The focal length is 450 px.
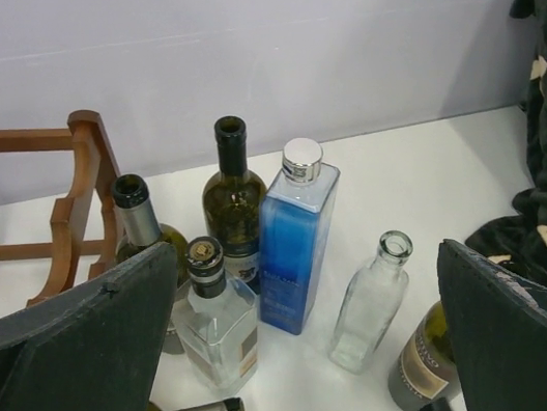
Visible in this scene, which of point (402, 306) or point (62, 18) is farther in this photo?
point (402, 306)

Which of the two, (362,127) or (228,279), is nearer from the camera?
(228,279)

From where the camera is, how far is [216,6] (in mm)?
591

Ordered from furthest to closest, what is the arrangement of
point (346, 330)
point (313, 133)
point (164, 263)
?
1. point (313, 133)
2. point (346, 330)
3. point (164, 263)

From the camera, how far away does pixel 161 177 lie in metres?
0.762

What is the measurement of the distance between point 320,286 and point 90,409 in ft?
1.857

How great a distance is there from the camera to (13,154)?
26.30 inches

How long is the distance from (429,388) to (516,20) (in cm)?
65.6

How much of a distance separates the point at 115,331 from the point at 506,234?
706mm

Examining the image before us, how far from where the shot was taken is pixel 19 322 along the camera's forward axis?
0.090m

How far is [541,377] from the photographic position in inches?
3.10

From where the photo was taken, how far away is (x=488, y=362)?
0.338ft

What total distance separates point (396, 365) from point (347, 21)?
489 millimetres

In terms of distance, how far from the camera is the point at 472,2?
2.294 feet

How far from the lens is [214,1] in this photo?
0.586 metres

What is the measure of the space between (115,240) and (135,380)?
42.3 cm

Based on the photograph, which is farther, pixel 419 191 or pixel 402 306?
pixel 419 191

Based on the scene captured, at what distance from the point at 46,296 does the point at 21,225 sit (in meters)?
0.396

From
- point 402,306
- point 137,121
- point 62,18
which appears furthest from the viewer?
point 137,121

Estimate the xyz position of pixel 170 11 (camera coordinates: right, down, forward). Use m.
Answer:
(-0.131, -0.248, 0.579)

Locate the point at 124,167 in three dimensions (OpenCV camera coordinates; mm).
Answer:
(-239, -62, 746)

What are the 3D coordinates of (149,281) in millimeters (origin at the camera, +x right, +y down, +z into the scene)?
(-34, 21, 126)

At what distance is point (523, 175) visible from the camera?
2.574ft
